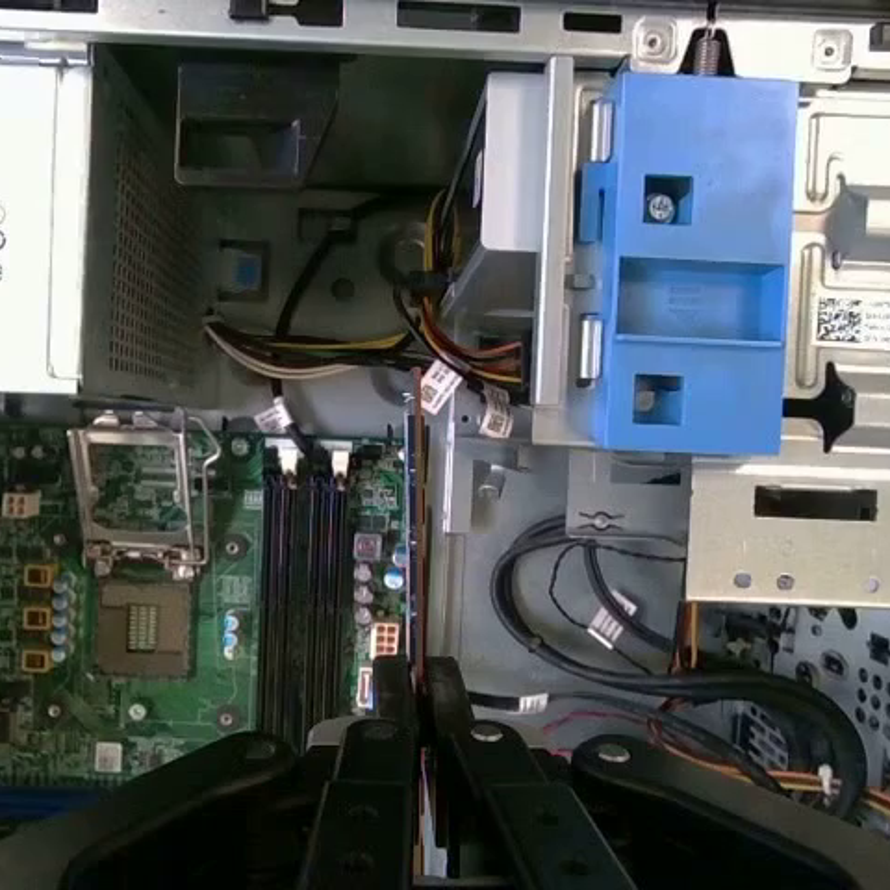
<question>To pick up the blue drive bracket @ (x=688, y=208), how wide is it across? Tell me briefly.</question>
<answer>Somewhere near 4.1 centimeters.</answer>
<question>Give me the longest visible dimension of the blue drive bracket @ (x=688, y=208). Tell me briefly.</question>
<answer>Somewhere around 8.1 centimeters.</answer>
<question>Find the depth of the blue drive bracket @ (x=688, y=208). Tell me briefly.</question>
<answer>I'd estimate 15.9 centimeters.</answer>
